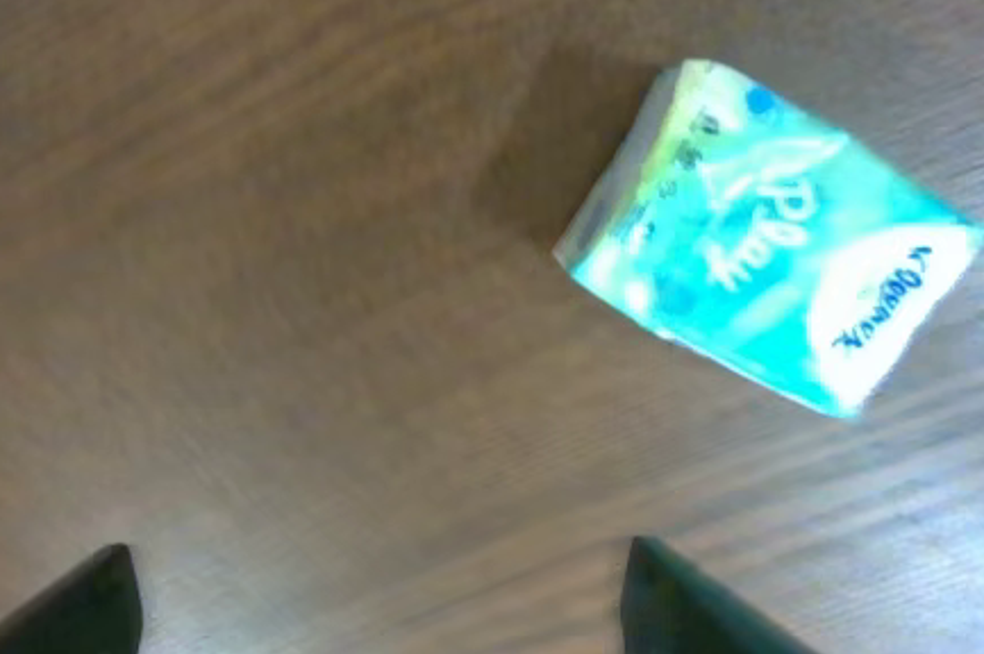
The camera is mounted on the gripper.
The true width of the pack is 3.0 inches.
